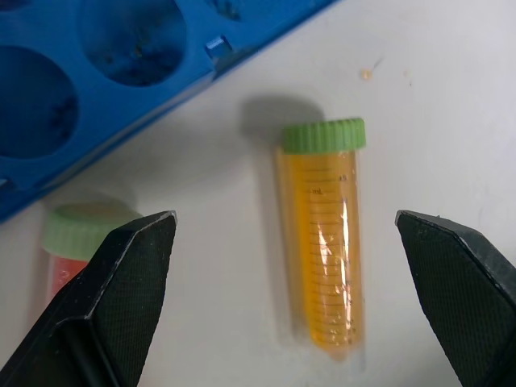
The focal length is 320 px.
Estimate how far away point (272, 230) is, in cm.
14.8
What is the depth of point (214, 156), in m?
0.137
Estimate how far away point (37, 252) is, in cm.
12.5
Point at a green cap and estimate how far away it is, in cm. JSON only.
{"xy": [344, 135], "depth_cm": 12.5}
